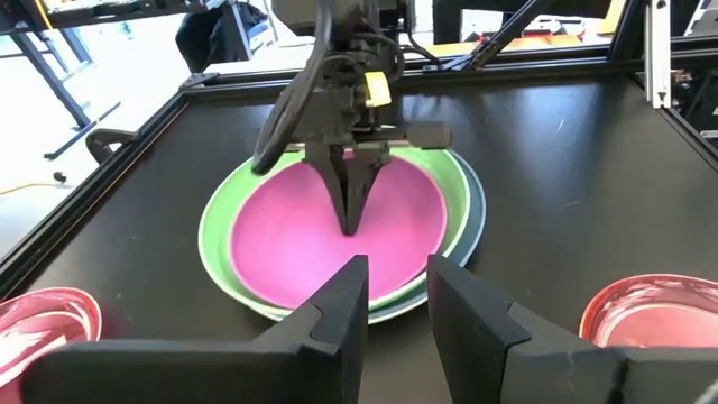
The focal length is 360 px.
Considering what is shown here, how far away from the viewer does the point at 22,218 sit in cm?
192.9

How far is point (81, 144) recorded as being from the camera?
2.475m

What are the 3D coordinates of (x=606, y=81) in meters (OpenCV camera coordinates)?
(0.358, -0.182, 0.527)

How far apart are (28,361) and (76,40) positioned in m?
4.167

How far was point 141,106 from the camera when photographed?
2.699 m

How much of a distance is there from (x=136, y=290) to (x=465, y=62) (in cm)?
53.7

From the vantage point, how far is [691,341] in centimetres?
24.6

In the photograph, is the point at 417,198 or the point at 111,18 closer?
the point at 417,198

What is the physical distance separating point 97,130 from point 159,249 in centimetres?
28.7

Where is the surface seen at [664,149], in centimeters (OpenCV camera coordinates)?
(33.7, -6.2, 40.1)

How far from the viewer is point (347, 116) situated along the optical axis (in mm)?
263

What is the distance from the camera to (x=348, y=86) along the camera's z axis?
0.904 feet

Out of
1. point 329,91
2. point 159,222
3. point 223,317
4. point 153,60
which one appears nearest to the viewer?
point 329,91

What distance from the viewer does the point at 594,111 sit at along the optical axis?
1.550 feet

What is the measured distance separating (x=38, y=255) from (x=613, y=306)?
0.560 metres

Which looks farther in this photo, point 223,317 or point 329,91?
point 223,317

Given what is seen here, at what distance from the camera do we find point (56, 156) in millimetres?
2386
